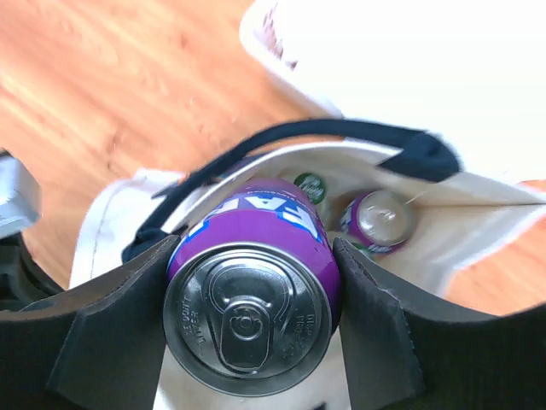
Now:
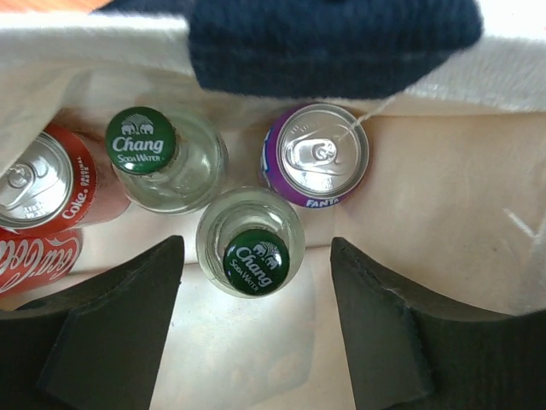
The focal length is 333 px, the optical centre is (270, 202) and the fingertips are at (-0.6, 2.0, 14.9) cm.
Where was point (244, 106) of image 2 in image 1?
[340, 184]
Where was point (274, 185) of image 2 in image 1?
[350, 232]
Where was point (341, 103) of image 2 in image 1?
[399, 191]
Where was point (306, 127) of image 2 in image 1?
[377, 203]
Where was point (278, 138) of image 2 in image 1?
[359, 206]
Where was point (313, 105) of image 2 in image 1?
[380, 191]
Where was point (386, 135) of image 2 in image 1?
[423, 217]
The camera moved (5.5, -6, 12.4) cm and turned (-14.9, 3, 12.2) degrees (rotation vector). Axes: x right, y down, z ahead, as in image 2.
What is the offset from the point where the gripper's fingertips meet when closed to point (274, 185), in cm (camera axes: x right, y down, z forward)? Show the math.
Match in image 1: (350, 232)
Lens distortion: small
Corrected for the turn = (350, 232) rotated by (14.9, -3, -12.2) degrees = (328, 130)
Disparity in y = 130 − 185 = -55 px
Pixels from centre = 130 − 202 = -72 px
Depth = (focal length × move down − pixels from centre × move ahead) ÷ disparity = (333 × (-6) − (-72) × 12.4) ÷ (-55) = (-1998 − (-892.8)) ÷ (-55) = -1105.2 ÷ (-55) = 20.1 cm
Right of the camera = (x − centre x) × depth ÷ focal length = (274 − 270) × 20.1 ÷ 333 = 0.2 cm
Down from the camera = (y − centre y) × depth ÷ focal length = (185 − 202) × 20.1 ÷ 333 = -1.0 cm
Offset = (right, down, depth) − fingertips = (0.2, -1.0, 20.1) − (-0.6, 2.0, 14.9) = (0.8, -3.0, 5.2) cm
Between the fingers? no
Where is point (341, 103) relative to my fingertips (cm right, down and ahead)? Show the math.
Match in image 1: (399, 191)
Lens distortion: small
Corrected for the turn = (399, 191) rotated by (14.9, -3, -12.2) degrees = (371, 76)
Disparity in x = 371 − 341 = 30 px
Pixels from centre = 371 − 270 = 101 px
Depth = (focal length × move right − pixels from centre × move ahead) ÷ disparity = (333 × 5.5 − 101 × 12.4) ÷ 30 = (1831.5 − 1252.4) ÷ 30 = 579.1 ÷ 30 = 19.3 cm
Right of the camera = (x − centre x) × depth ÷ focal length = (341 − 270) × 19.3 ÷ 333 = 4.1 cm
Down from the camera = (y − centre y) × depth ÷ focal length = (103 − 202) × 19.3 ÷ 333 = -5.7 cm
Offset = (right, down, depth) − fingertips = (4.1, -5.7, 19.3) − (-0.6, 2.0, 14.9) = (4.7, -7.7, 4.4) cm
Between the fingers? no
